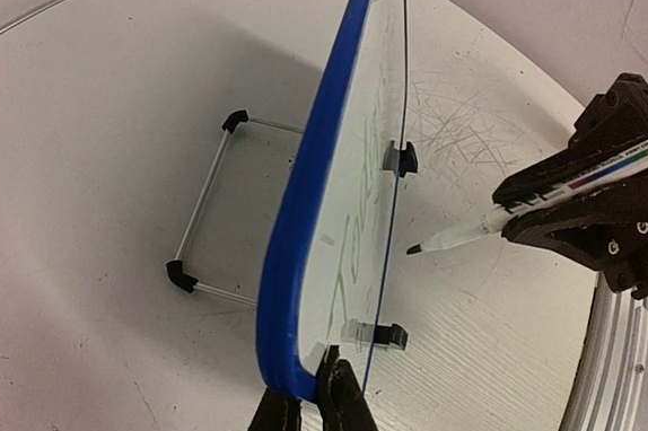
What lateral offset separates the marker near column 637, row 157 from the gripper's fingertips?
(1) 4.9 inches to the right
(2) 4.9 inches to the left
1
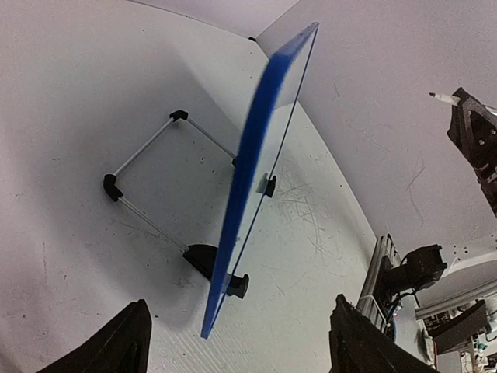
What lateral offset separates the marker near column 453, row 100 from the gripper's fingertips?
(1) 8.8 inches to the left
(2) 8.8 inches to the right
2
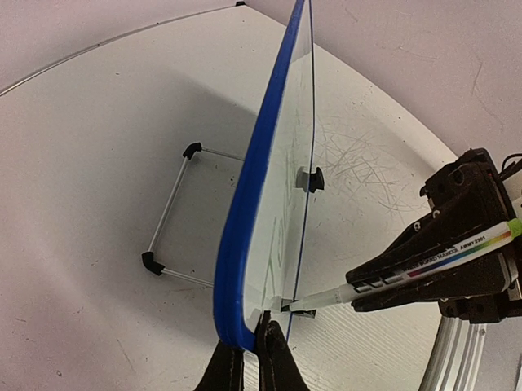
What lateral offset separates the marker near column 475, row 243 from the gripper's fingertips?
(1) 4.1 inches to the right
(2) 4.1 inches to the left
1
